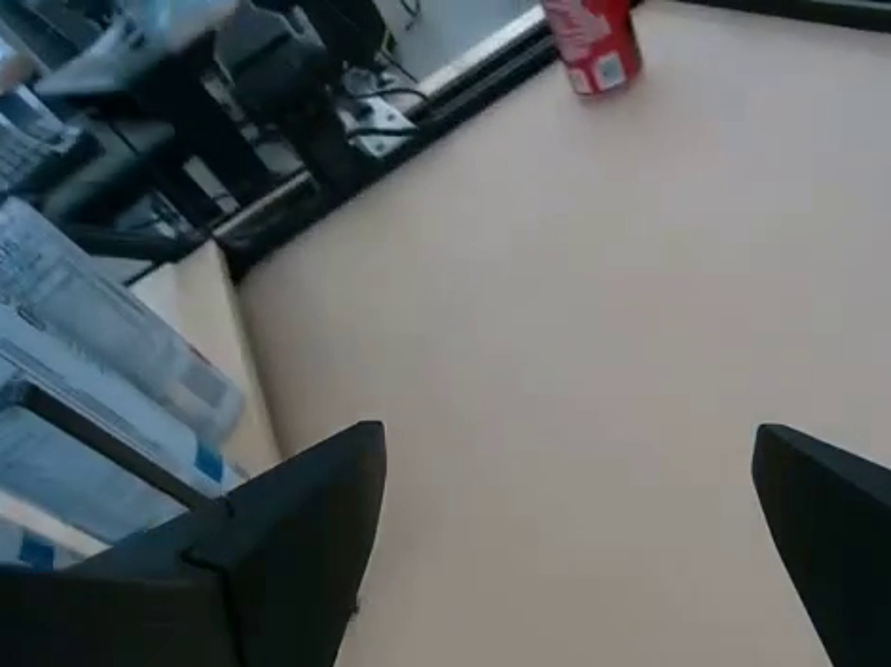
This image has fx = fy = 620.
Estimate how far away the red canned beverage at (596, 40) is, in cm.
49.8
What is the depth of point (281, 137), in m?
0.576
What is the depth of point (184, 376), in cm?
32.8
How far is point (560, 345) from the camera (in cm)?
35.7
